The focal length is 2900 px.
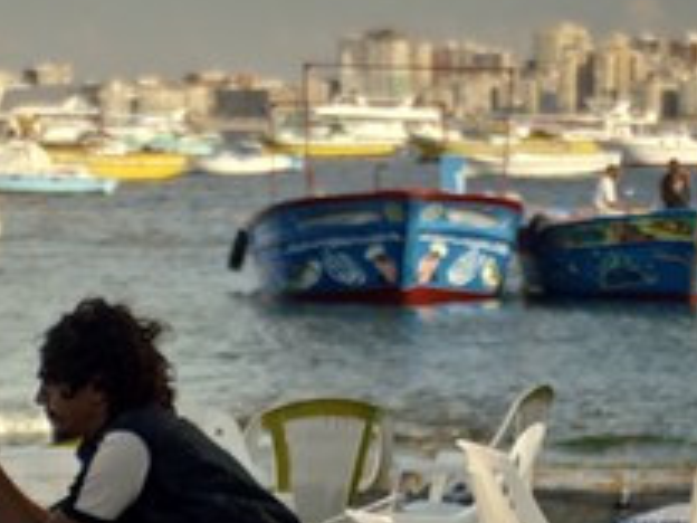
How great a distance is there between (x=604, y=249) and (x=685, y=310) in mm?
1542

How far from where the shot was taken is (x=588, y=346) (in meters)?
37.3

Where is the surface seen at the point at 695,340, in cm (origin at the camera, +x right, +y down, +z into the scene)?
(461, 105, 3852)

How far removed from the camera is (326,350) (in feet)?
120

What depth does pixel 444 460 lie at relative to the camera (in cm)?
894

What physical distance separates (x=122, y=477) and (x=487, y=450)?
1469 millimetres

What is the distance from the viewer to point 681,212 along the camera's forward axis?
42629mm

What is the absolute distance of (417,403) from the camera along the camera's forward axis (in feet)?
96.1

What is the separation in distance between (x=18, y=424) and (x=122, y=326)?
1968 centimetres

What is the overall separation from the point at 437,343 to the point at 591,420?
10.6 m

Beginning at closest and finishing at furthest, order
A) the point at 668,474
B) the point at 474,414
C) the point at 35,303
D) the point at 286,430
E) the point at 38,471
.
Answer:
the point at 38,471 → the point at 286,430 → the point at 668,474 → the point at 474,414 → the point at 35,303

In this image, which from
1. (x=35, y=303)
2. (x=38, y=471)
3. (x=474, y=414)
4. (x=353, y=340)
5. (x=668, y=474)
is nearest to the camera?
(x=38, y=471)

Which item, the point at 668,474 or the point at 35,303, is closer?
the point at 668,474

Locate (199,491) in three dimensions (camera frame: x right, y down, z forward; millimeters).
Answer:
(-257, 395, 4993)

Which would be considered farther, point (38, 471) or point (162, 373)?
point (38, 471)

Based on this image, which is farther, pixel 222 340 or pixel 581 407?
pixel 222 340

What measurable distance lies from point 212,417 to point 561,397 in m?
21.4

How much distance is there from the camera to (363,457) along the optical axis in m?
8.43

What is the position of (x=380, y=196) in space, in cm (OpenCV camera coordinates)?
(45, -93, 4132)

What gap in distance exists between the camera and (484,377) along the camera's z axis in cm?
3343

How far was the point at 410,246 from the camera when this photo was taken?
4108cm

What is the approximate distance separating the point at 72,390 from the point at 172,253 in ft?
213

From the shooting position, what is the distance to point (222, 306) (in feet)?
156
